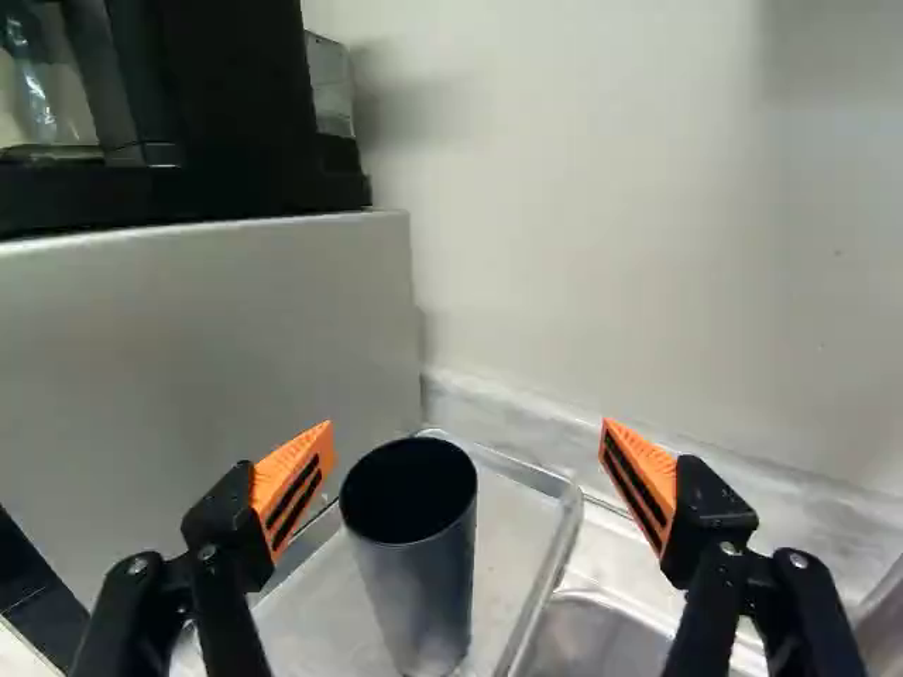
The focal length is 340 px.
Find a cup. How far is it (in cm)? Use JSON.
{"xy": [411, 571], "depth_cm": 19.4}
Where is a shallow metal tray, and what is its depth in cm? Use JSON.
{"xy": [515, 529], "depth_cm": 37.6}
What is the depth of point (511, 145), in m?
0.359
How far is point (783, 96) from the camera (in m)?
0.244
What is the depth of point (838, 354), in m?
0.279
